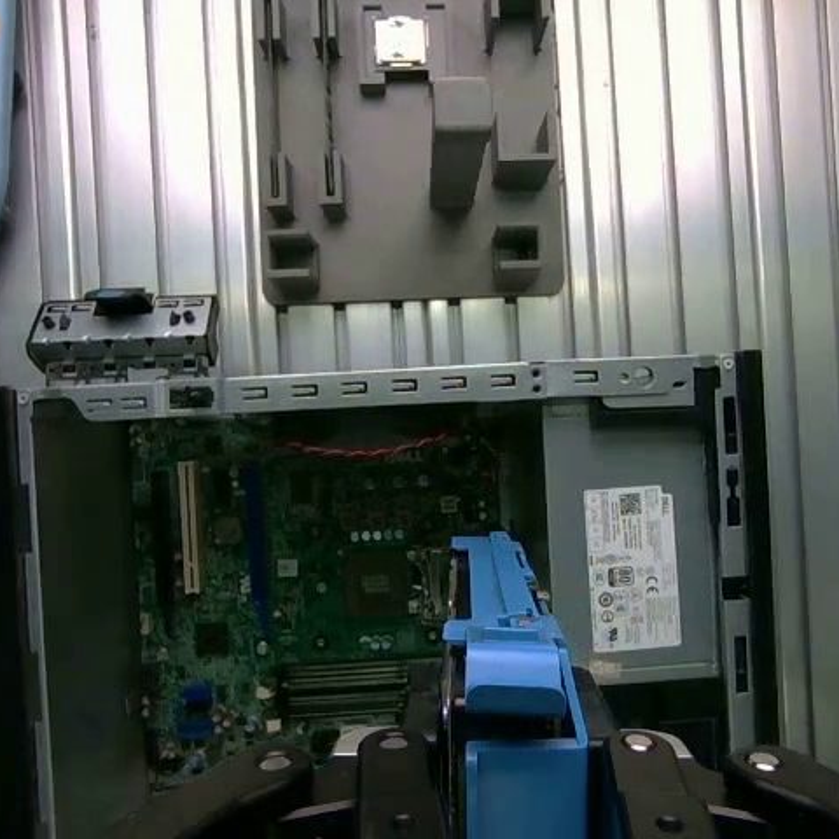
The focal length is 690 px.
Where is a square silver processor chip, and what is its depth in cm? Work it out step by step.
Location: (399, 35)
Endpoints: (376, 41), (427, 41)
Size in pixels = 427 - 376 = 51 px
Physical size ≈ 3.4 cm
Depth = focal length · physical size / size in pixels = 690 · 3.4 / 51 = 46.0 cm
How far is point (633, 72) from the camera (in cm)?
49.3
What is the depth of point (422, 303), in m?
0.482
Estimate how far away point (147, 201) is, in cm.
47.6
